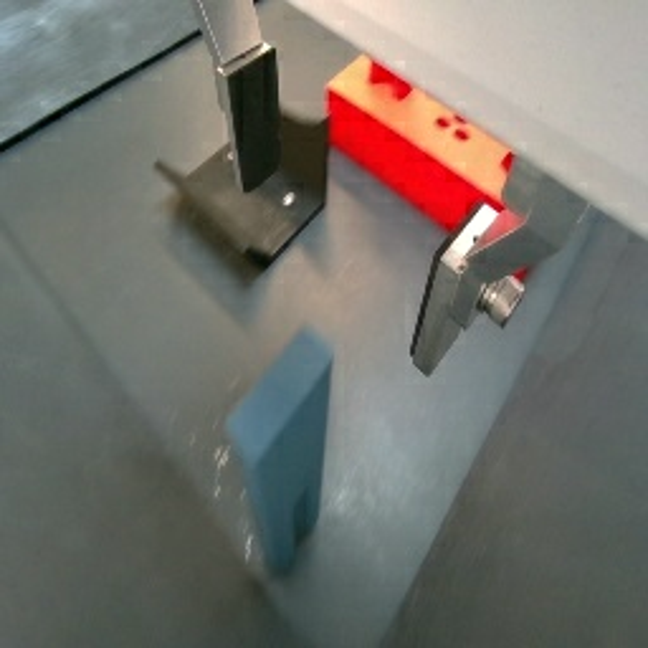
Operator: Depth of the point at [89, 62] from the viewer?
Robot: around 45.3 centimetres
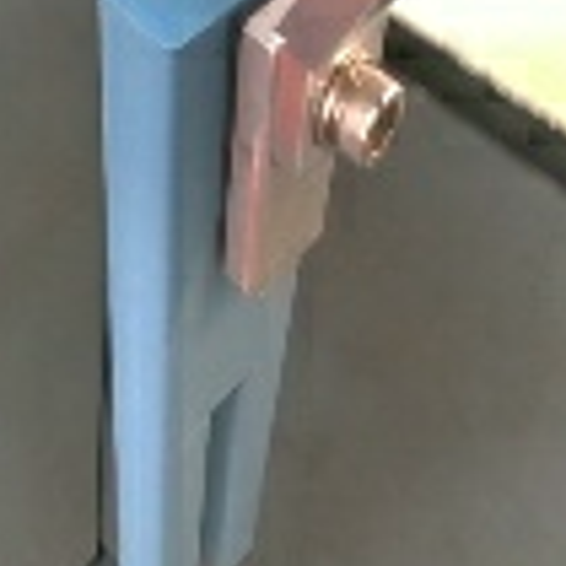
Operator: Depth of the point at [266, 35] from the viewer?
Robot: around 12.0 centimetres
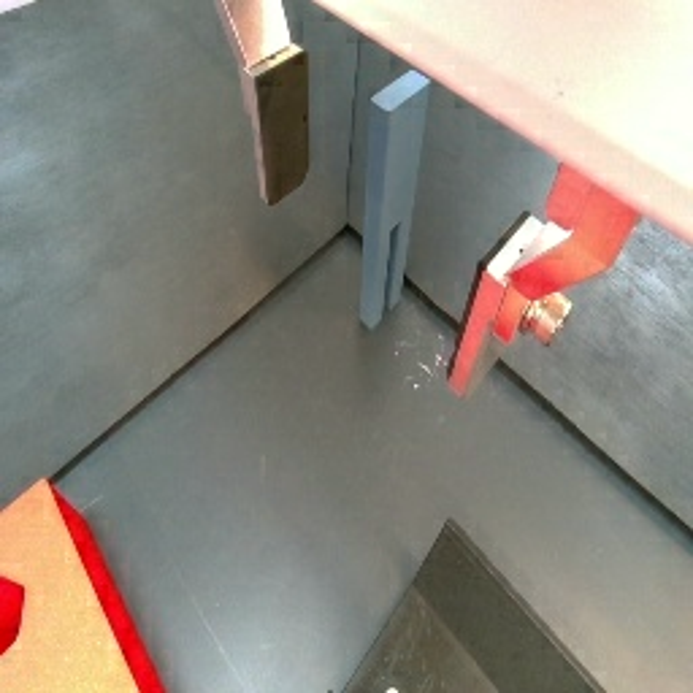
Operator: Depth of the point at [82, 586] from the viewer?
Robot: around 21.9 centimetres
